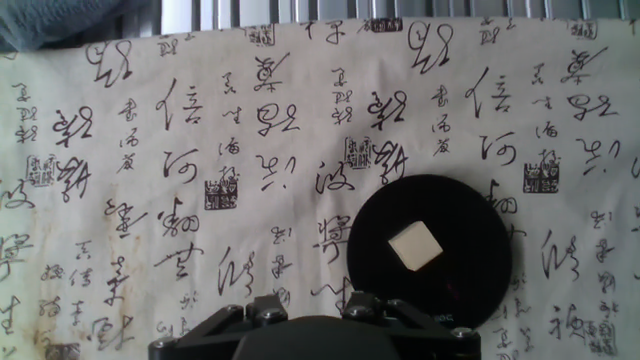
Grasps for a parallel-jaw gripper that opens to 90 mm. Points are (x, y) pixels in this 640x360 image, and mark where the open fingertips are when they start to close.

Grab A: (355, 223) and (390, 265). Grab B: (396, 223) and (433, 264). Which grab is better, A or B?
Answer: B

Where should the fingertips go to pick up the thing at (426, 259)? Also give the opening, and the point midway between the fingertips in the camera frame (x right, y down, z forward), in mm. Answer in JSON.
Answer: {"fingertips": [[386, 262], [435, 229]], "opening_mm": 54, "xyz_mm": [79, 63, 403]}

